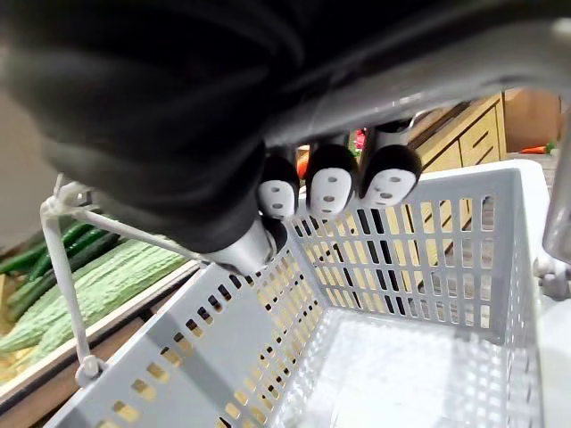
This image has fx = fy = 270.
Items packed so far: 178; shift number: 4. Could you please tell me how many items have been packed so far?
178 items
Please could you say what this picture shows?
It shows a black and grey robotic hand above a pale plastic basket, with green vegetables off to the left.
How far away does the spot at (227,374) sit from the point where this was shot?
Estimated at 265 millimeters.
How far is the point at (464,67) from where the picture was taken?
It's roughly 45 millimeters from the lens.
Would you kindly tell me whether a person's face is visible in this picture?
No, there isn't one.
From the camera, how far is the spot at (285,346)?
The spot at (285,346) sits about 328 millimeters away.
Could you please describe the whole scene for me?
A dark robotic hand with pale fingertip pads reaches over a light grey plastic basket with slotted sides. Long green vegetables lie on a display to the left, and wooden drawers or cabinets stand in the background. The setting looks like a produce area.
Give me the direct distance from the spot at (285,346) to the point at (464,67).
Close to 334 millimeters.
